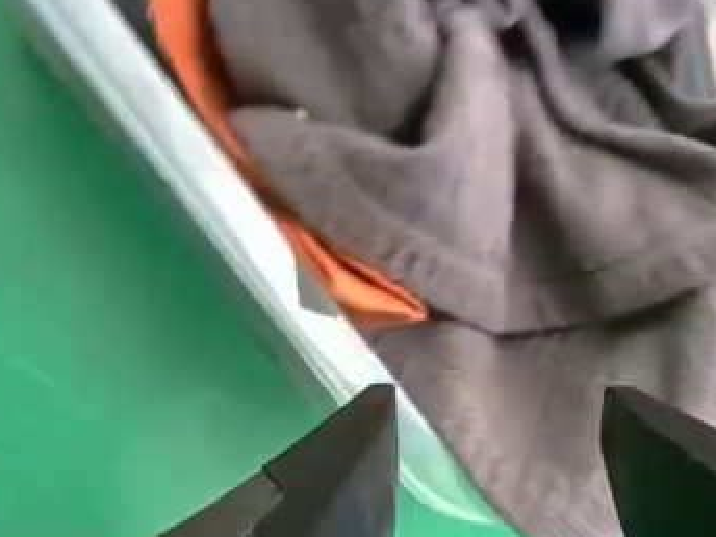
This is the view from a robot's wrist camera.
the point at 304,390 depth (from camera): 29 centimetres
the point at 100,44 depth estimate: 14 centimetres
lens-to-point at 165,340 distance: 28 centimetres
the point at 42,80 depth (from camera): 28 centimetres
